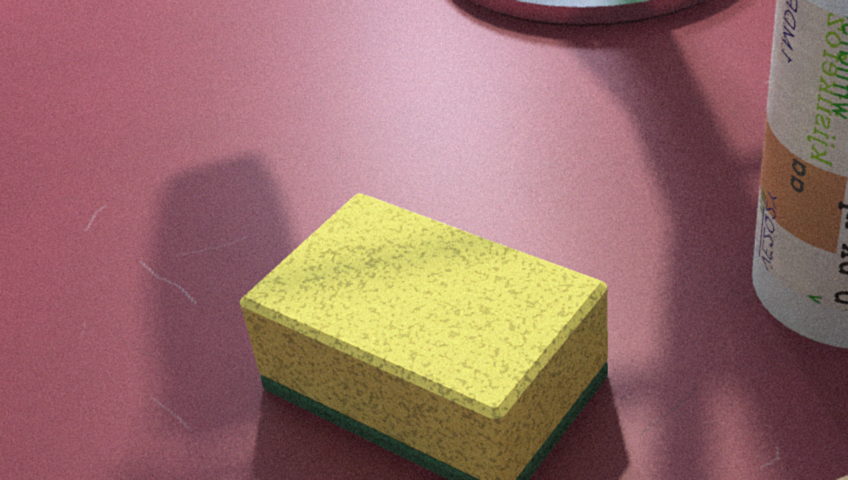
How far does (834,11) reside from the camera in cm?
30.0

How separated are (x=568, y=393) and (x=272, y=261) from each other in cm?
12.6

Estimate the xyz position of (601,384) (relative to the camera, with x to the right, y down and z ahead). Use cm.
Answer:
(5.2, 4.2, 36.0)

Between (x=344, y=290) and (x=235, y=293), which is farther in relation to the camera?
(x=235, y=293)

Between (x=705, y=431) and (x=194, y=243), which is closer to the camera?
(x=705, y=431)

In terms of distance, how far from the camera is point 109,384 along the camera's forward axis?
382 mm

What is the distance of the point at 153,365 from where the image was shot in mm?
387

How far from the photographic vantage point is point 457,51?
510mm

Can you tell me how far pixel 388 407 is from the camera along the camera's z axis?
13.18 inches

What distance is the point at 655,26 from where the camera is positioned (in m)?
0.509

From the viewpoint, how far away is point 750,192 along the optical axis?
1.382 ft

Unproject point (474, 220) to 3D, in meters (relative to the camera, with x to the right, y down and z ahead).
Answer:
(0.017, -0.007, 0.425)

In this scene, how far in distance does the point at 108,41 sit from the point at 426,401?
0.973 feet

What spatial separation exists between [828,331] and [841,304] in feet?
0.040

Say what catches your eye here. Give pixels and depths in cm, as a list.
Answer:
- sponge (430, 340): 32.9 cm

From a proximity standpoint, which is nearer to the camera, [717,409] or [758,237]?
[717,409]

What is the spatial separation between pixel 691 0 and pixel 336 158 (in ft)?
0.549

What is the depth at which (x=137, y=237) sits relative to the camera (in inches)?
17.22
